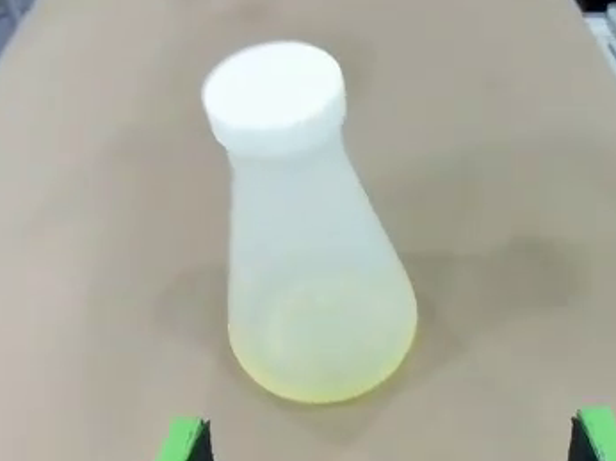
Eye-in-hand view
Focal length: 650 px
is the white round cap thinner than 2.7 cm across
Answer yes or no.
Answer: No.
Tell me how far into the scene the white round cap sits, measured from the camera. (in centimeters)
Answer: 22.2
